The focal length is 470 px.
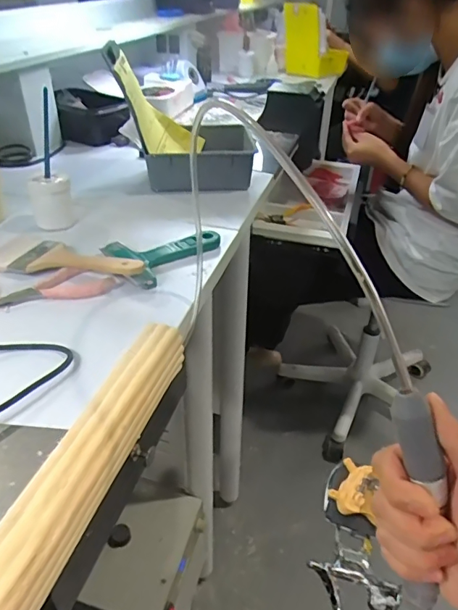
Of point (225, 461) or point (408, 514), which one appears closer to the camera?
point (408, 514)

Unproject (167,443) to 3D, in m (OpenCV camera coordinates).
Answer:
(-0.109, 0.244, 0.827)

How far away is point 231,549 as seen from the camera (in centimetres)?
108.8

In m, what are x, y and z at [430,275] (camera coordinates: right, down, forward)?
(0.433, -0.063, 1.012)

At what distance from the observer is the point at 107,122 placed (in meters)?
0.88

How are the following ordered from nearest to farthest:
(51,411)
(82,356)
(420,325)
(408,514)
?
(408,514), (51,411), (82,356), (420,325)

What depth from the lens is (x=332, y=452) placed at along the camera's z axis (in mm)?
1278

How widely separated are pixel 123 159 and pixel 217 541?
865 mm

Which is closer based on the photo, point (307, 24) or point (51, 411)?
point (51, 411)

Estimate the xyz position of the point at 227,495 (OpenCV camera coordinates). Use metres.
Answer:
(-0.003, 0.467, 1.156)

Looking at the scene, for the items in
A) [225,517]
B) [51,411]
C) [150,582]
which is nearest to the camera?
[51,411]

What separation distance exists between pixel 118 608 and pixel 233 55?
140.7 cm

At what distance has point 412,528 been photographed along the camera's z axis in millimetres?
260

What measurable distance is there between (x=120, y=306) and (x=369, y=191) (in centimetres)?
87.4

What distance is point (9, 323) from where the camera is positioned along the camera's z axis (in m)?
0.47

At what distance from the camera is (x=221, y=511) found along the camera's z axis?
114.3cm

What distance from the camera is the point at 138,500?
0.83 meters

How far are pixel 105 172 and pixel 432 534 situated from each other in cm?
73.0

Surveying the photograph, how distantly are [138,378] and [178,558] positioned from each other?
1.596 ft

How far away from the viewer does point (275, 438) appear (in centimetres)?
130.8

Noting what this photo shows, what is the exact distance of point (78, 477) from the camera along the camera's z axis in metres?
0.34

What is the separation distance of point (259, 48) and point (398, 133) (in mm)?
523
